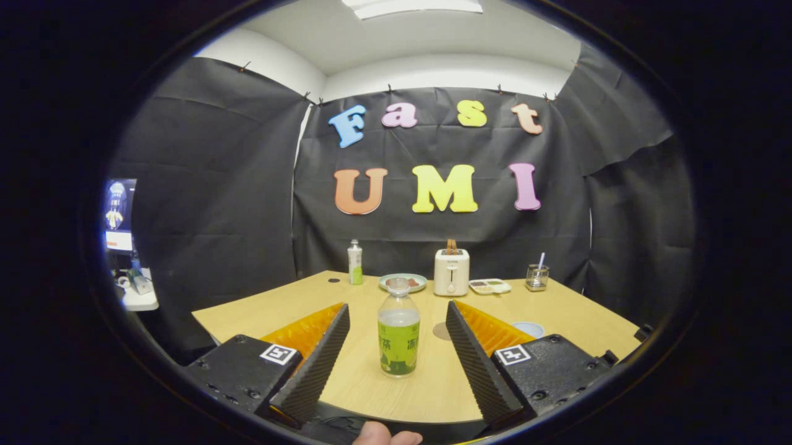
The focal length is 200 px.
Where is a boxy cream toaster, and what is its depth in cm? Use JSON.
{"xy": [451, 272], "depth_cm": 64.5}
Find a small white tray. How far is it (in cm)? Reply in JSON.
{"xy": [490, 285], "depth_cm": 68.4}
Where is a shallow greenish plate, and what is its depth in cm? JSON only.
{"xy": [403, 282], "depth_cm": 24.4}
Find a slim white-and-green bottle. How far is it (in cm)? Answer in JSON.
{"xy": [355, 262], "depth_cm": 76.8}
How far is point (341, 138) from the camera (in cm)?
108.2
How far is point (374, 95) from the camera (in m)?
1.082
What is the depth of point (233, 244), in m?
0.681
